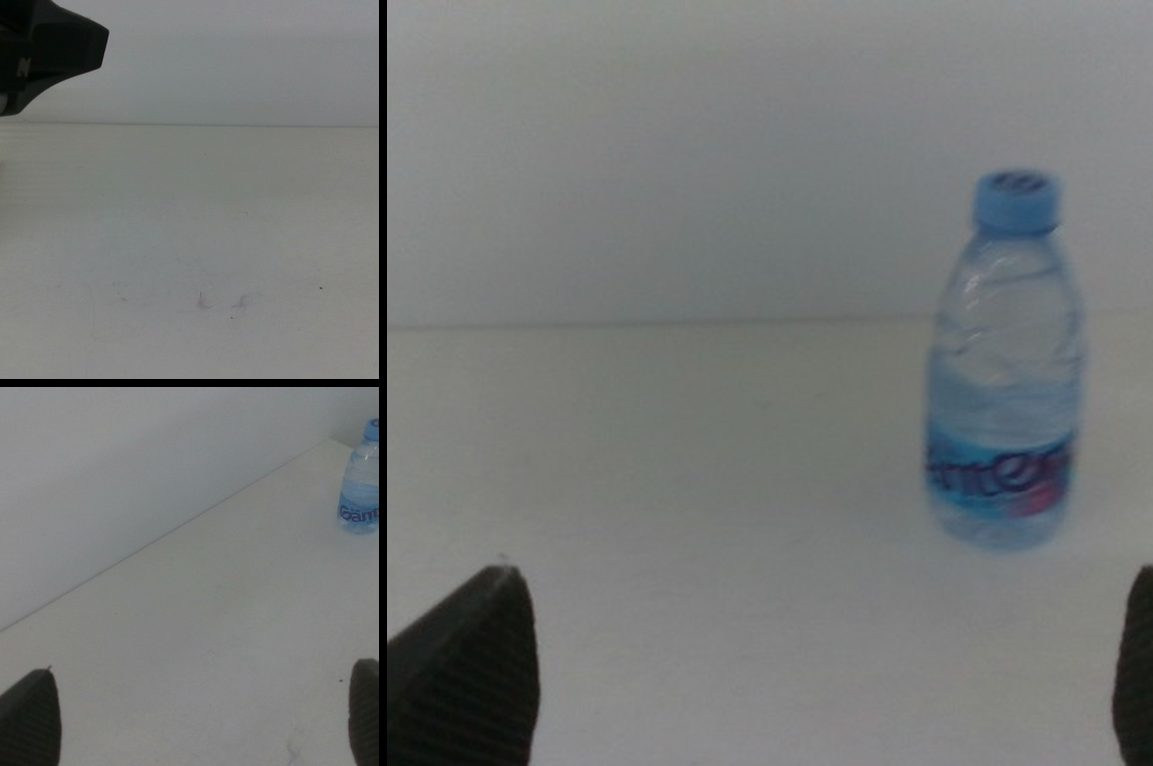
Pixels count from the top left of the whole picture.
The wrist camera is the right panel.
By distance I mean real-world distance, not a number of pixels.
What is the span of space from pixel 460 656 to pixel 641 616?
12.67 inches

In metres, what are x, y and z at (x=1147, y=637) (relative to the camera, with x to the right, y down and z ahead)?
(0.043, 0.029, 0.109)

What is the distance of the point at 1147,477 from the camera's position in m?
0.461

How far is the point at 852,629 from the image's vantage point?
1.295 feet

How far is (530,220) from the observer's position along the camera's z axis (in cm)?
58.8

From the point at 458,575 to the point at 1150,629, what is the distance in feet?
1.233

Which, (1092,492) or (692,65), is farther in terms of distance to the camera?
(692,65)

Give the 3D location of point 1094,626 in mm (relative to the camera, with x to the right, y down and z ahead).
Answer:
(130, 98, 387)

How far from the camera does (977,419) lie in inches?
15.18

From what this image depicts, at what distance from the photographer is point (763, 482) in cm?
47.7

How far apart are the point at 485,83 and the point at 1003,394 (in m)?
0.345

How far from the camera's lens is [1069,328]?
36.9 cm

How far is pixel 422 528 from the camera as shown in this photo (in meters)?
0.460

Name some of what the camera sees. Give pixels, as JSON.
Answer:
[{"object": "water bottle", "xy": [1006, 364]}]

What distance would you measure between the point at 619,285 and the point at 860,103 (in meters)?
0.189

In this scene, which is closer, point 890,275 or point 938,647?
point 938,647

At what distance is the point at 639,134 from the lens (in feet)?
1.809

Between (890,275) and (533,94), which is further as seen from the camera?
(890,275)
